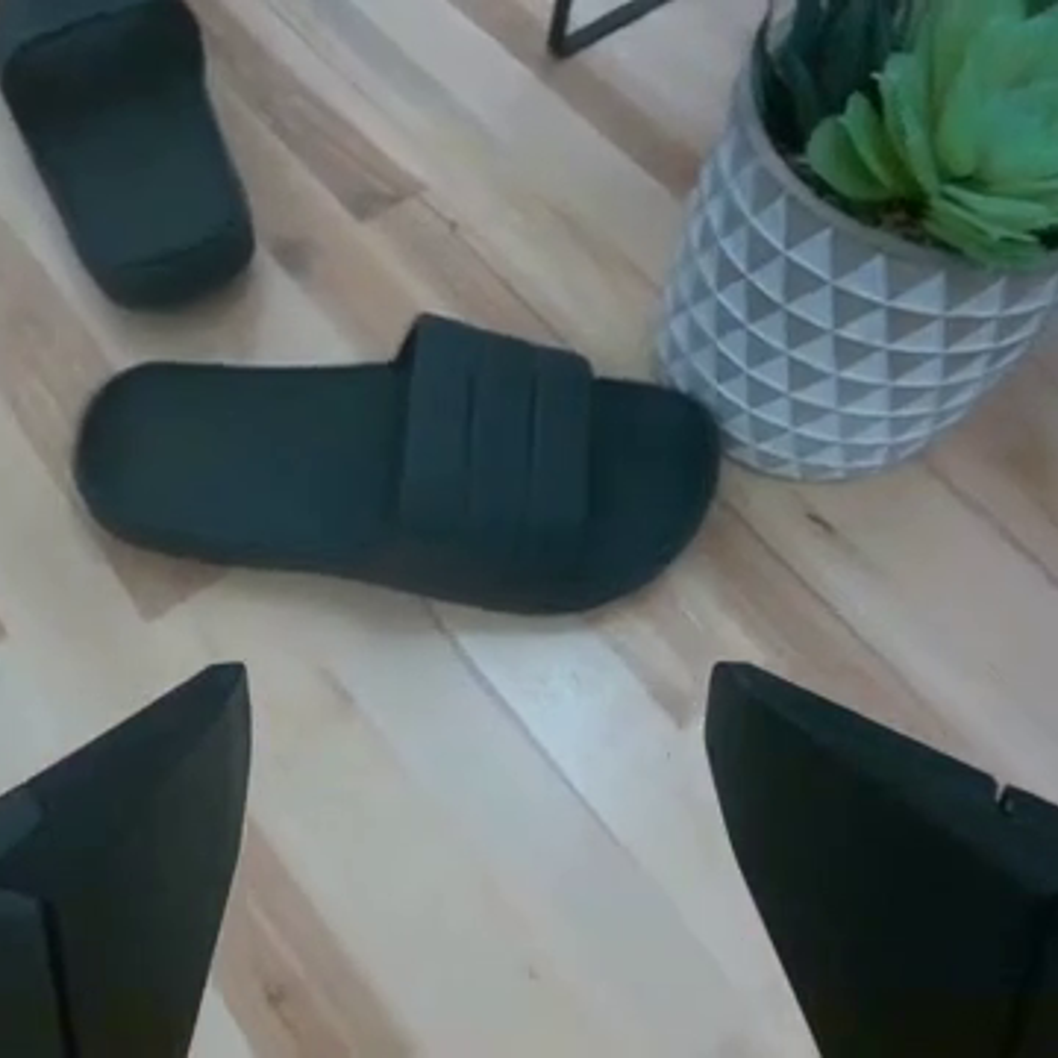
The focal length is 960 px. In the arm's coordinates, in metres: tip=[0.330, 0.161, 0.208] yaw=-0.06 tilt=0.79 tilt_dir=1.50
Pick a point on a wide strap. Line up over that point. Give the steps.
Wide strap: at (495, 451)
Going straight down, the gripper lands at: (415, 875)
Offset right in the picture: about 0.027 m
Offset up in the picture: about 0.132 m
Picture right, in the arm's axes = (cos(yaw), sin(yaw)) = (cos(-0.06), sin(-0.06)) = (0.998, -0.060)
Picture up, in the arm's axes = (-sin(yaw), cos(yaw)) = (0.060, 0.998)
Move = offset right * picture right + offset up * picture up = 0.027 * (0.998, -0.060) + 0.132 * (0.060, 0.998) = (0.035, 0.130) m
New position = tip + move = (0.330, 0.161) + (0.035, 0.130) = (0.365, 0.291) m
Distance to move = sqrt(0.035^2 + 0.130^2) = 0.135 m
Lined up already (within 0.02 m)? 0.135 >= 0.02, so no
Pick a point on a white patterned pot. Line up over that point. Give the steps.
White patterned pot: at (841, 336)
Going straight down, the gripper lands at: (415, 875)
Offset right in the picture: about 0.137 m
Offset up in the picture: about 0.157 m
Picture right, in the arm's axes = (cos(yaw), sin(yaw)) = (cos(-0.06), sin(-0.06)) = (0.998, -0.060)
Picture up, in the arm's axes = (-sin(yaw), cos(yaw)) = (0.060, 0.998)
Move = offset right * picture right + offset up * picture up = 0.137 * (0.998, -0.060) + 0.157 * (0.060, 0.998) = (0.146, 0.148) m
New position = tip + move = (0.330, 0.161) + (0.146, 0.148) = (0.476, 0.309) m
Distance to move = sqrt(0.146^2 + 0.148^2) = 0.208 m
Lined up already (within 0.02 m)? 0.208 >= 0.02, so no
